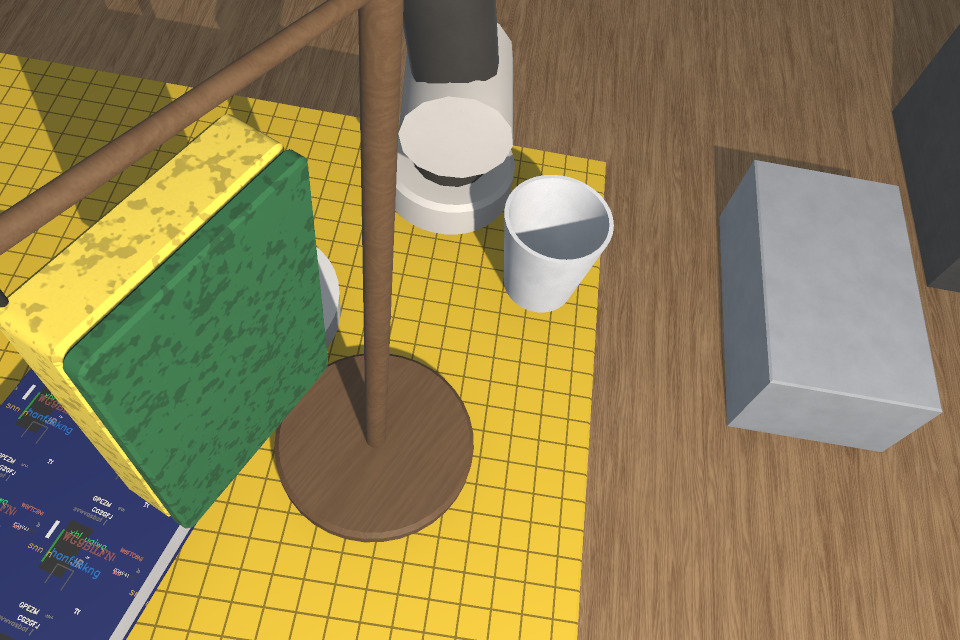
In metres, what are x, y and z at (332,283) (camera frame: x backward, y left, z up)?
(-0.547, 0.102, 0.025)

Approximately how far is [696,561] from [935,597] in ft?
1.48

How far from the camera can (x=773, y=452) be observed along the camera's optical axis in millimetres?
1570

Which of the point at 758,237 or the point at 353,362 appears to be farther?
the point at 758,237

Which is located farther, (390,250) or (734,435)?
(734,435)

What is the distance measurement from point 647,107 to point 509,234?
1.64 meters

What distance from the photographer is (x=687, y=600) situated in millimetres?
1401

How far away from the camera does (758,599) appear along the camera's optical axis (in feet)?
4.65

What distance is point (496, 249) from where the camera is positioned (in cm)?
60.8

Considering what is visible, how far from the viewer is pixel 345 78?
1953mm

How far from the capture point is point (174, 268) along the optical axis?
0.17m

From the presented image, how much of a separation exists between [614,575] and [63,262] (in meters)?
1.37

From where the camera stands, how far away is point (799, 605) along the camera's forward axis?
4.660 ft

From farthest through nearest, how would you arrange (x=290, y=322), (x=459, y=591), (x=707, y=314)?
1. (x=707, y=314)
2. (x=459, y=591)
3. (x=290, y=322)

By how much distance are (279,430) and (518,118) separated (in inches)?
62.06

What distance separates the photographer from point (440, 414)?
517mm

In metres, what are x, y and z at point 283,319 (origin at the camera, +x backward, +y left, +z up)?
(-0.226, 0.056, 0.000)
